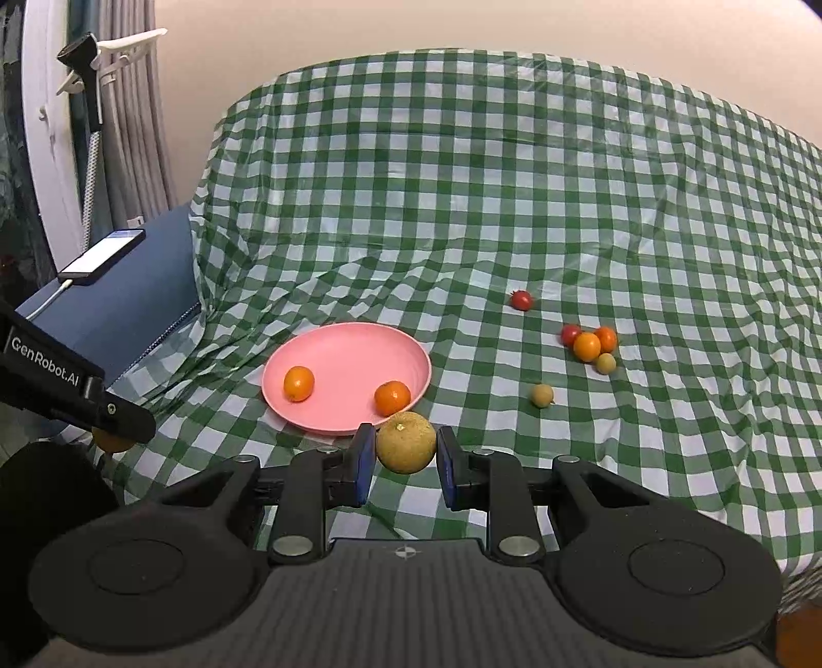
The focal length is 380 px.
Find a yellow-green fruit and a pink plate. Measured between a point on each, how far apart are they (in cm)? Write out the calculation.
Yellow-green fruit: pixel (406, 437), depth ≈ 13.4 cm
Pink plate: pixel (349, 358), depth ≈ 48.7 cm
Difference in the image plane ≈ 7.4 cm
Depth difference = 48.7 - 13.4 = 35.3 cm
Distance = sqrt(difference in the image plane^2 + depth difference^2) = sqrt(7.4^2 + 35.3^2) = 36.1 cm
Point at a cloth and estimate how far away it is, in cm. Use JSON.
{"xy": [404, 191], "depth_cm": 69.7}
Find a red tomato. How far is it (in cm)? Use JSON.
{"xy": [569, 332], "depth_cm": 50.4}
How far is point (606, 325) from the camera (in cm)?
53.7
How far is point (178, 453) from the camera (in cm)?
35.1
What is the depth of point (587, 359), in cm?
47.0
